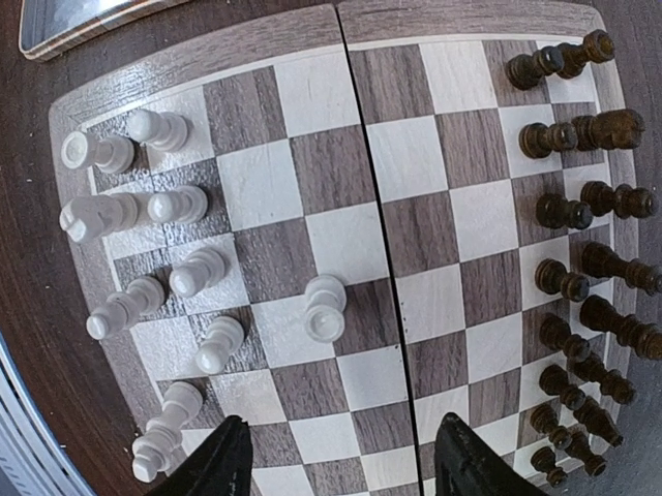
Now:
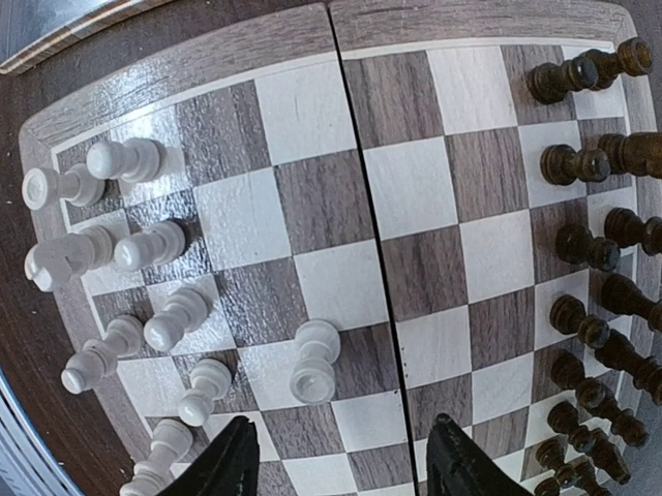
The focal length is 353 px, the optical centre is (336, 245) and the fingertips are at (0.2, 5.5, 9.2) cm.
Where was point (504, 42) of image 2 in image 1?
[485, 38]
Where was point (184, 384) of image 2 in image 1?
[198, 344]
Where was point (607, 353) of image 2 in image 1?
[591, 316]
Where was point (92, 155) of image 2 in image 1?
[133, 120]
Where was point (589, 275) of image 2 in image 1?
[568, 242]
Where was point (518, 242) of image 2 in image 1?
[502, 207]
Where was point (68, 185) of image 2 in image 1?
[103, 151]
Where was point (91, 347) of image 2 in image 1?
[115, 299]
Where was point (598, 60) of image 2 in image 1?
[567, 51]
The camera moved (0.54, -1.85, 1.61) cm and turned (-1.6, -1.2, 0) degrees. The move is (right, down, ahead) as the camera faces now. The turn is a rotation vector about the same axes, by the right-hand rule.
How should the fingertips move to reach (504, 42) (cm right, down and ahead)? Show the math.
In image 1: (485, 38)
Lens distortion: too large to triangulate
Depth by eye: about 10.3 cm
Right of the camera: about 6.1 cm
Down from the camera: about -7.3 cm
From the fingertips = (right, down, depth) - fingertips = (6.1, -7.3, 10.3) - (0.2, 5.5, 9.2) = (5.9, -12.8, 1.1) cm
Between the fingers? no
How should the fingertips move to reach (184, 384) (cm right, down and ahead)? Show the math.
In image 1: (198, 344)
Lens distortion: too large to triangulate
Depth by eye: about 12.9 cm
Right of the camera: about -6.3 cm
Down from the camera: about 5.8 cm
From the fingertips = (right, down, depth) - fingertips = (-6.3, 5.8, 12.9) - (0.2, 5.5, 9.2) = (-6.5, 0.3, 3.7) cm
Between the fingers? no
